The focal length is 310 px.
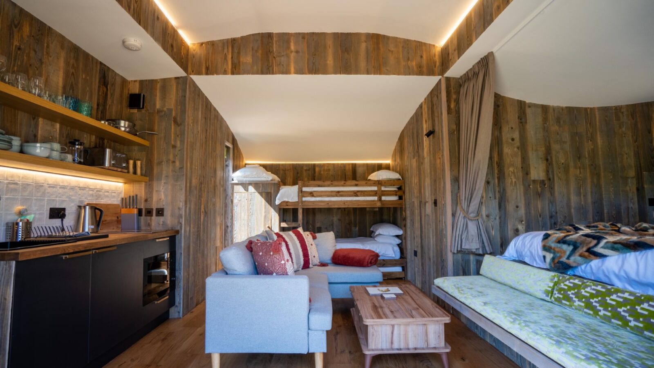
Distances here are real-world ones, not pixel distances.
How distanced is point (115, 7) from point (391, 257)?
159 inches

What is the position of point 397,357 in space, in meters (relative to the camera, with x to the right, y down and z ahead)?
(0.49, 1.21, 2.17)

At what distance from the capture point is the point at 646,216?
3256 millimetres

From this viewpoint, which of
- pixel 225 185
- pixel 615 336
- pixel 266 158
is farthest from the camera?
pixel 266 158

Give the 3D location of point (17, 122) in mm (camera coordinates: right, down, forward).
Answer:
(-2066, -408, 2082)

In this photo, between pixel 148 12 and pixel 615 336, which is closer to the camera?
pixel 615 336

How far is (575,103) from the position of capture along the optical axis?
10.7 feet

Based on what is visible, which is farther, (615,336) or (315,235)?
(315,235)

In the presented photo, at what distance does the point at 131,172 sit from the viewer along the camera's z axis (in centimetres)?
296

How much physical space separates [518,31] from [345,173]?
3896 mm

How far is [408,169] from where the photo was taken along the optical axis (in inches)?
178

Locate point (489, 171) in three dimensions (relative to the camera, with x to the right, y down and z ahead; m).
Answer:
(1.60, -0.12, 3.09)

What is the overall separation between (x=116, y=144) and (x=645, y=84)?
5.12 metres

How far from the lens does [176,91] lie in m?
3.21

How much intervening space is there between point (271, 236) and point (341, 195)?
6.42 ft

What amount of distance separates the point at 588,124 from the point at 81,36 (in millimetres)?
4862

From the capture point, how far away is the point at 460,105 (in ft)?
10.5

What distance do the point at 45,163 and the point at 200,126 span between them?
1.64m

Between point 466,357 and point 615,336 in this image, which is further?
point 466,357

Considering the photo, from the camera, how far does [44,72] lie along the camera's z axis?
227cm

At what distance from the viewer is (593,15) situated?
2061 millimetres

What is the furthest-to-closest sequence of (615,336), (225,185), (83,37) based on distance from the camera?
1. (225,185)
2. (83,37)
3. (615,336)

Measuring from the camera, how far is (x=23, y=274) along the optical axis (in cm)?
154
